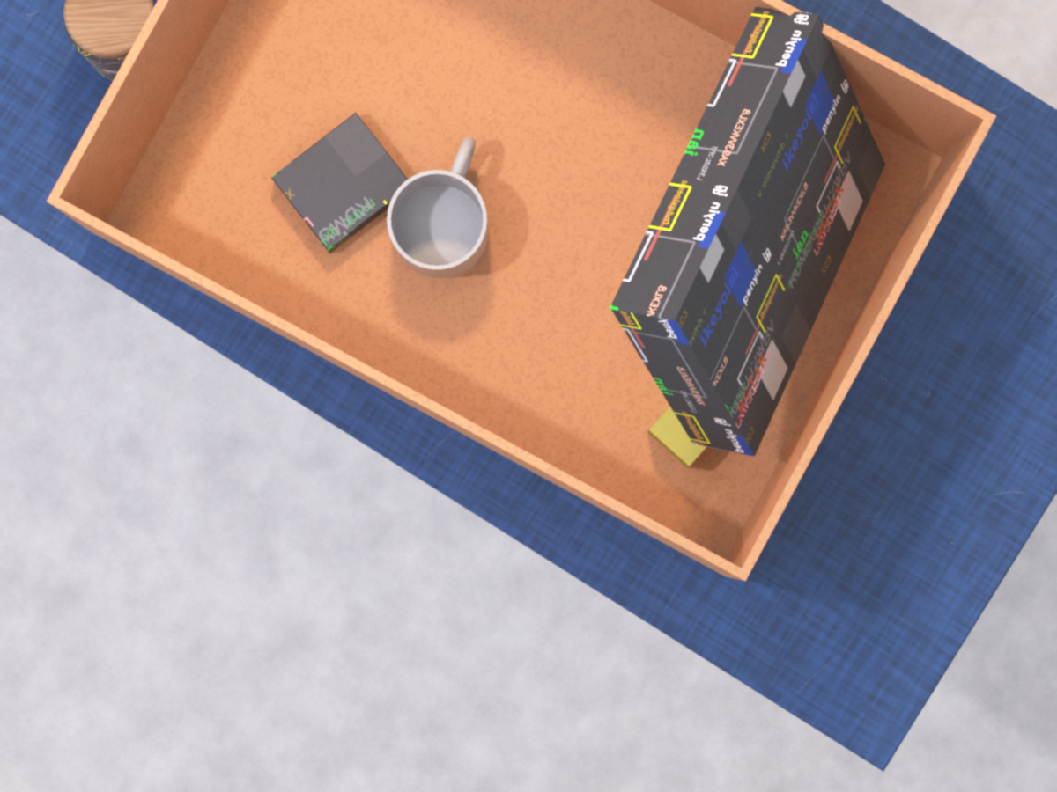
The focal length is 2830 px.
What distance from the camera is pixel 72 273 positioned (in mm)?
3209

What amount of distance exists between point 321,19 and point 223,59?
88 mm

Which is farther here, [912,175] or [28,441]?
[28,441]

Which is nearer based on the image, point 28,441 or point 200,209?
point 200,209

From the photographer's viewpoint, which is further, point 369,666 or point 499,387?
point 369,666

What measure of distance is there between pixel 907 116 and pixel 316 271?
50.2 centimetres

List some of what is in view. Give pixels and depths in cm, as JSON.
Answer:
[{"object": "mug", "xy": [439, 219], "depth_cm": 234.9}]

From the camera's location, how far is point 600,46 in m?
2.360

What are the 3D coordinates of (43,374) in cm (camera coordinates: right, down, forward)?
(-55.0, -2.4, 320.3)

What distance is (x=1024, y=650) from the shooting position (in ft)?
10.451

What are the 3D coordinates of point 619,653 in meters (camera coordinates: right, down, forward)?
(0.103, 0.290, 3.186)

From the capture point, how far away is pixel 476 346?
234.8 cm

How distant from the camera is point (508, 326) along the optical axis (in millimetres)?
2348

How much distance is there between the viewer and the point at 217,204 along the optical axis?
235.4 centimetres

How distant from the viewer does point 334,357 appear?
2.131 m

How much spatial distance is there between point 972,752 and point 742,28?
1188mm

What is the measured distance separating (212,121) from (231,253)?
0.364 feet

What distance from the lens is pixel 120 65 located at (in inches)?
89.11
